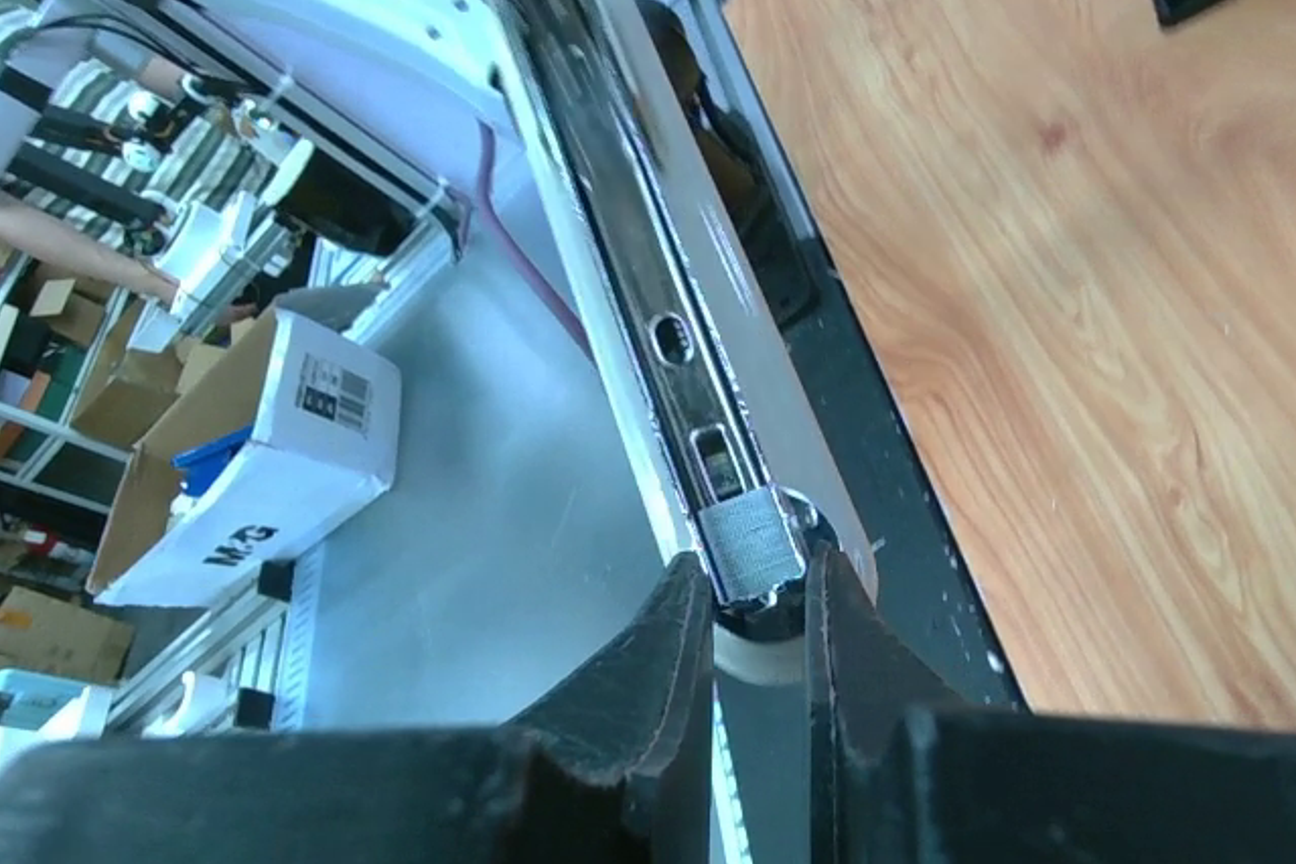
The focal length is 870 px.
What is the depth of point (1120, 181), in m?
0.353
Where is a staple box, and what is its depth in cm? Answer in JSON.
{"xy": [299, 384], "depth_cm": 61.9}
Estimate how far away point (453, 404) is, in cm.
64.7
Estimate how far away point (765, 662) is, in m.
0.143
